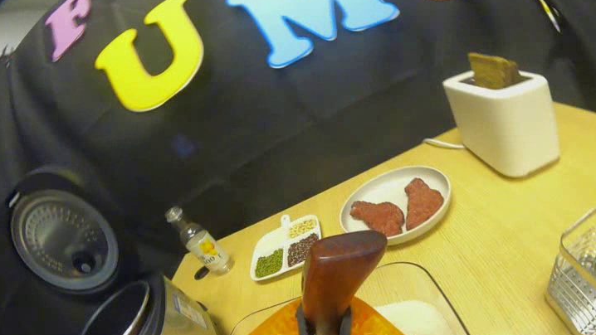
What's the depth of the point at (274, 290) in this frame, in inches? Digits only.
16.5
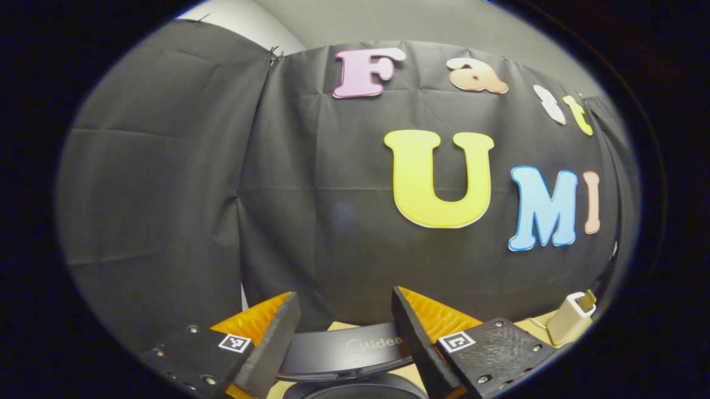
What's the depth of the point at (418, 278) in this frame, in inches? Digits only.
21.4
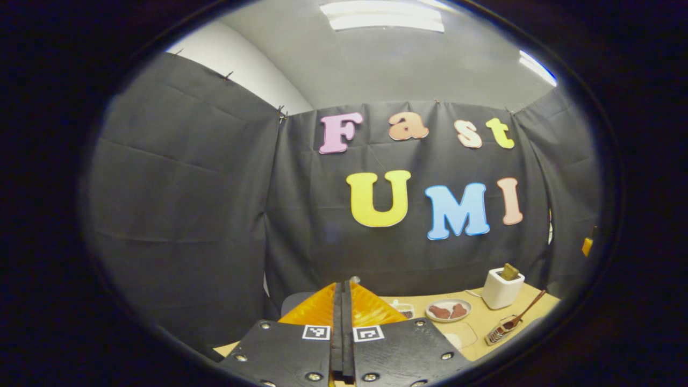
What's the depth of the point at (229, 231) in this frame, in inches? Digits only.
30.7
